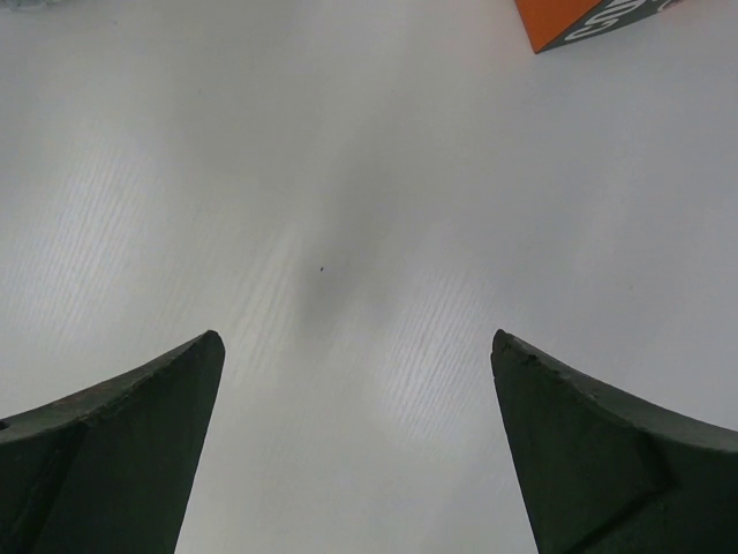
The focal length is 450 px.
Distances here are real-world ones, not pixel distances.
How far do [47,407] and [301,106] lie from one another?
0.224 meters

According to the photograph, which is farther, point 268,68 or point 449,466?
point 449,466

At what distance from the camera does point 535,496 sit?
112 mm

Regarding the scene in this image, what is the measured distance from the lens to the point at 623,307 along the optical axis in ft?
0.943

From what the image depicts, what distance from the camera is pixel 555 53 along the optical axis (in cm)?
27.0

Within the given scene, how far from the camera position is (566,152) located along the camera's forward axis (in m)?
0.276

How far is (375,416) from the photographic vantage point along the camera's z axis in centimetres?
28.8

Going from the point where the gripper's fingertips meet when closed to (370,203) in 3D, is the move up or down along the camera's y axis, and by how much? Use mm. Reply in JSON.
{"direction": "up", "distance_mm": 67}

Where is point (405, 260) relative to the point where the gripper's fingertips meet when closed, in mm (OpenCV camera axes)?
(26, -33, 130)

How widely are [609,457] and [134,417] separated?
91 millimetres

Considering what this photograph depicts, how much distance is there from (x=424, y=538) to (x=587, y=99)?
0.299 meters

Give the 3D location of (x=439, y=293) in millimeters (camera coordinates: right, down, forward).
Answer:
(44, 8, 282)

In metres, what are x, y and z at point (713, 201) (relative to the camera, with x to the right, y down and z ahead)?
(0.218, -0.050, 0.283)

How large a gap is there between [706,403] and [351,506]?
0.802ft

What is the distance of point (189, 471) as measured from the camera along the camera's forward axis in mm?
121

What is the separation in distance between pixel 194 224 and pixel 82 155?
3.01 inches

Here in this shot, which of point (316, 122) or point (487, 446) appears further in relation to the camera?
point (487, 446)

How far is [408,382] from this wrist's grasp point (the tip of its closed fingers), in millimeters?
148

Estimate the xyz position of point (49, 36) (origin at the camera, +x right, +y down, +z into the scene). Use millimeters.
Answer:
(-185, -141, 258)

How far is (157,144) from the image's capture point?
0.874ft

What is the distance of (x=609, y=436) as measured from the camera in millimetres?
79

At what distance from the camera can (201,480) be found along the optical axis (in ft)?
0.946

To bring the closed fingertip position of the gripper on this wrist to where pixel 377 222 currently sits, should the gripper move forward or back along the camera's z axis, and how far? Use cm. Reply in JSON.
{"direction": "forward", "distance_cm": 12.7}

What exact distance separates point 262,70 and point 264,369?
0.591 feet
